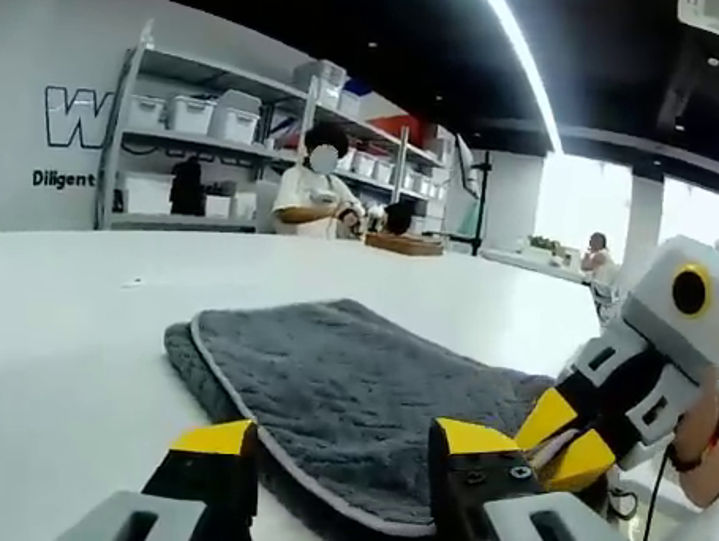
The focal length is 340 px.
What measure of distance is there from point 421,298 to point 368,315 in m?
0.261

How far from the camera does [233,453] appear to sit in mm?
76

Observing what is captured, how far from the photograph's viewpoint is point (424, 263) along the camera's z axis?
118.6 cm

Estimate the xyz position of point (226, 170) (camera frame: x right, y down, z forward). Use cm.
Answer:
(-118.7, -91.3, 276.3)

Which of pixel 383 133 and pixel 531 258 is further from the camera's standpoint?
pixel 383 133

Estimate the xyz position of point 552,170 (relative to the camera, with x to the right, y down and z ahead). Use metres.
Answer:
(3.386, -1.747, 4.970)

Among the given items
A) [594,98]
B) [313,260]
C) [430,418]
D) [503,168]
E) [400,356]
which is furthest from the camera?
[503,168]

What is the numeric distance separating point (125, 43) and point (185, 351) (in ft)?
9.347

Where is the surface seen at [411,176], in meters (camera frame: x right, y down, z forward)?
(0.662, -1.178, 4.065)

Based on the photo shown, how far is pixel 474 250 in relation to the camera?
2.224 m

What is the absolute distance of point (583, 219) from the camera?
4.717 m

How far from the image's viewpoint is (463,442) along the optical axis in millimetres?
88

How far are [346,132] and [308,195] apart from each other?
7.112ft

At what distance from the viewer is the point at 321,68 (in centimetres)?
259.8

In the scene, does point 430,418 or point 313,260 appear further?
point 313,260

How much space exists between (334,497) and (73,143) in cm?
273.1

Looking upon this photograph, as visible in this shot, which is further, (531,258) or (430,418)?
(531,258)

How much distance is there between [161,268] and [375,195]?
3.646m

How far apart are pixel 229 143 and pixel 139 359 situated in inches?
86.36

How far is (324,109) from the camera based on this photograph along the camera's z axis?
2761 millimetres

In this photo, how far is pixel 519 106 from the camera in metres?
3.855

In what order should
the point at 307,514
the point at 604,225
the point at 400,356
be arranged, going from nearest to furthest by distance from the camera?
the point at 307,514 < the point at 400,356 < the point at 604,225

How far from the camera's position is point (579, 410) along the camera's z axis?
121mm
